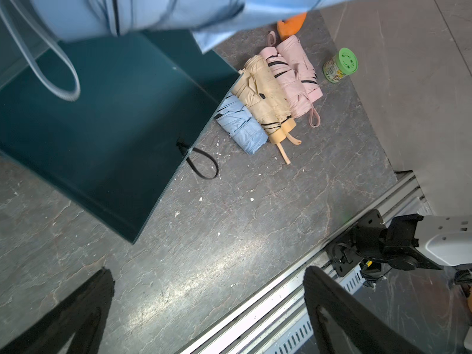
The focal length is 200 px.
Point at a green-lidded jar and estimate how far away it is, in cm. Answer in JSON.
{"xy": [341, 65], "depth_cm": 51.7}
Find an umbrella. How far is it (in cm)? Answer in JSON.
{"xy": [233, 116], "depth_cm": 39.8}
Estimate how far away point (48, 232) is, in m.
0.303
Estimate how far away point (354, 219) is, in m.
0.503
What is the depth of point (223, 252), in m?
0.383
